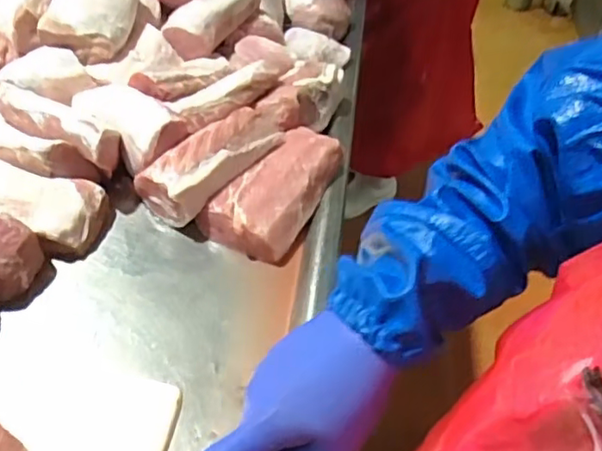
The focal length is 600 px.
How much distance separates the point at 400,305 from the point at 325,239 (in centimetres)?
39.7

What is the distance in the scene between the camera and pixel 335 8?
1.097 m

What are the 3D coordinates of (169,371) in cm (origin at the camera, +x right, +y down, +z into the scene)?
(-14.3, 15.8, 63.6)

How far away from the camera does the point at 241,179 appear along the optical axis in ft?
2.543

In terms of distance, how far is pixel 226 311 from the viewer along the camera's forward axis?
2.280 feet

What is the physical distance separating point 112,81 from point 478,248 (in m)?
0.662

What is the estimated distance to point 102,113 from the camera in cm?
80.4

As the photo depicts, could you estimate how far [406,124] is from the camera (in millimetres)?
1749

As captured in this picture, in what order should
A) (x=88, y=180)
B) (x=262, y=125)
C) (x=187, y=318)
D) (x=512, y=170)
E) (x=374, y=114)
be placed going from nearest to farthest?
(x=512, y=170)
(x=187, y=318)
(x=88, y=180)
(x=262, y=125)
(x=374, y=114)

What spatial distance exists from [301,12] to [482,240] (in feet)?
2.669

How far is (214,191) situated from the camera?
760 millimetres

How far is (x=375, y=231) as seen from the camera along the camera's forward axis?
417 mm

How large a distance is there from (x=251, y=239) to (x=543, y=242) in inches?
15.64

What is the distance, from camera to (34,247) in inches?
26.59

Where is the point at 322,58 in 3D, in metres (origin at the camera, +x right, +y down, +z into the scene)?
(0.032, -0.275, 0.995)

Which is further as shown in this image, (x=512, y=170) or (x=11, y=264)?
(x=11, y=264)

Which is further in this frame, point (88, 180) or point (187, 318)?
point (88, 180)

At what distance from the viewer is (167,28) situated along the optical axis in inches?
36.51

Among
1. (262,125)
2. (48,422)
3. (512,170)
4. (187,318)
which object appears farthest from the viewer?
(262,125)

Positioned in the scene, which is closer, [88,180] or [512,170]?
[512,170]

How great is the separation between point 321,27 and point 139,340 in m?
0.687

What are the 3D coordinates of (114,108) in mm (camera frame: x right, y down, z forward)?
(-263, -167, 816)

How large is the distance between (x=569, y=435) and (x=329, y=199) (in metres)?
0.575
